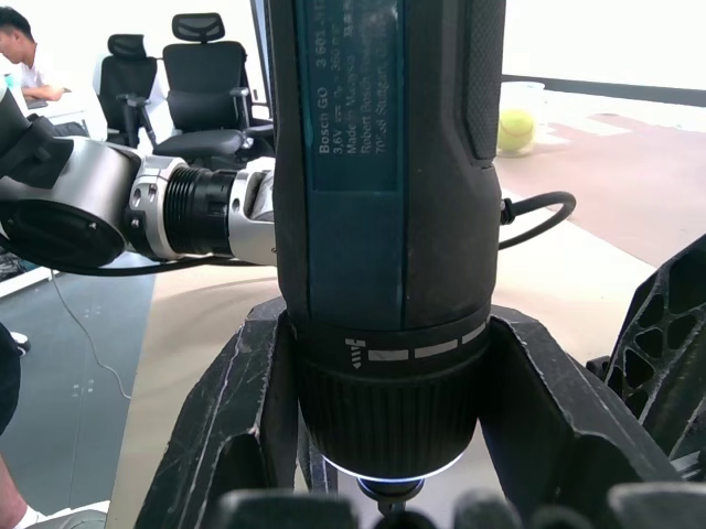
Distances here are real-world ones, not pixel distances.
The distance from the point at [194, 247] to the point at [244, 235] is 3.7 centimetres.
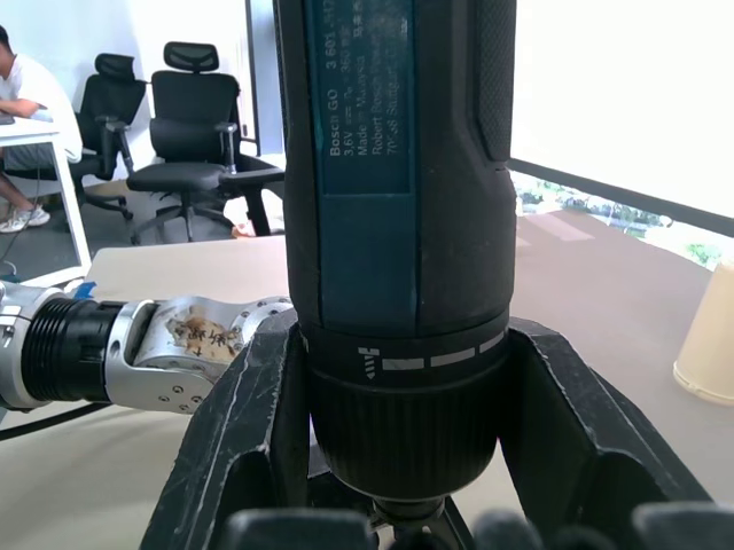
The distance from the point at [299, 60] to the point at [289, 100] is 0.6 centimetres.
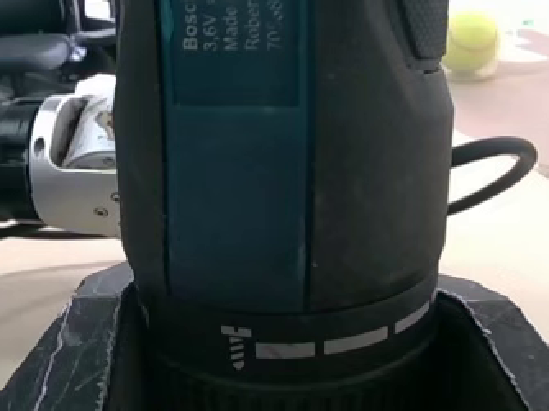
The distance from the point at [543, 362] to the point at [215, 369] is 3.4 centimetres.
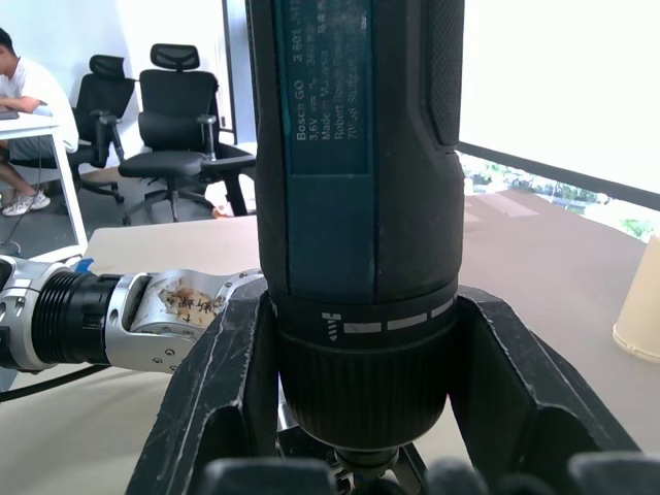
The distance from the point at [370, 363] to the point at [272, 215] is 3.2 centimetres.
